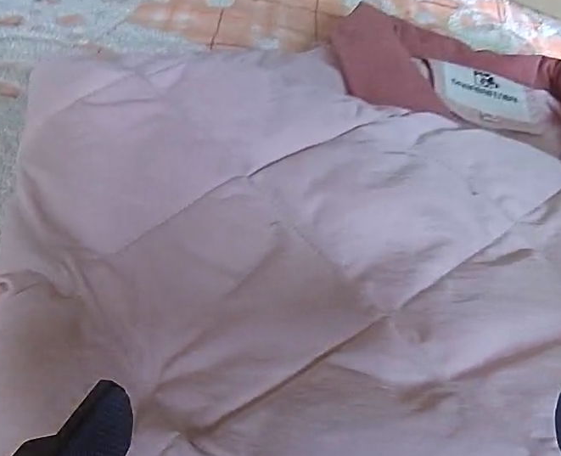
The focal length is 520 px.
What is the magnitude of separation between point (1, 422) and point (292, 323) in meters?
0.103

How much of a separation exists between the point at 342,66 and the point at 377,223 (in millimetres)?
158

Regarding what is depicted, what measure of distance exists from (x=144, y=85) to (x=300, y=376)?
13.8 centimetres

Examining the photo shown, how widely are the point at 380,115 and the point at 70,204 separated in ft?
0.453

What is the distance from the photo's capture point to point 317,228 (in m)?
0.185

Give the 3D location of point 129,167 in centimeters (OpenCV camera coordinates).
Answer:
(-5.7, -2.3, 19.1)

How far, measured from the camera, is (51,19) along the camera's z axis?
351 millimetres

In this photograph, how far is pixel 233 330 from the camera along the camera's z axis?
6.35 inches

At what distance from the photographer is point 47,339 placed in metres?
0.153

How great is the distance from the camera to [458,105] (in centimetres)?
34.3

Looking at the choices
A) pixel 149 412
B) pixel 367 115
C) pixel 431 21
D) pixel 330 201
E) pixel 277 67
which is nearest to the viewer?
pixel 149 412

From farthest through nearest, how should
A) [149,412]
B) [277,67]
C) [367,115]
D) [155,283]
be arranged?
[277,67]
[367,115]
[155,283]
[149,412]

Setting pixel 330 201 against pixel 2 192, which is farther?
pixel 2 192

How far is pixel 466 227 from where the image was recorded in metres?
0.193

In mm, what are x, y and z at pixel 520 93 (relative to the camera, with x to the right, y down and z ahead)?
(181, -105, 361)

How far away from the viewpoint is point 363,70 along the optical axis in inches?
12.16

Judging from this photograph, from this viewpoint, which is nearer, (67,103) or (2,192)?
(67,103)

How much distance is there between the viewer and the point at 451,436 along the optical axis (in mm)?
143

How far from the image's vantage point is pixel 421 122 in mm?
233

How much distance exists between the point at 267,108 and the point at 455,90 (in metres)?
0.190

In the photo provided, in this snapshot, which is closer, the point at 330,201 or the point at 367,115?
the point at 330,201

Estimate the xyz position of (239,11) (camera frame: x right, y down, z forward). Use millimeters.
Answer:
(-36, -175, 400)

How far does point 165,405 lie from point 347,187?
103 millimetres
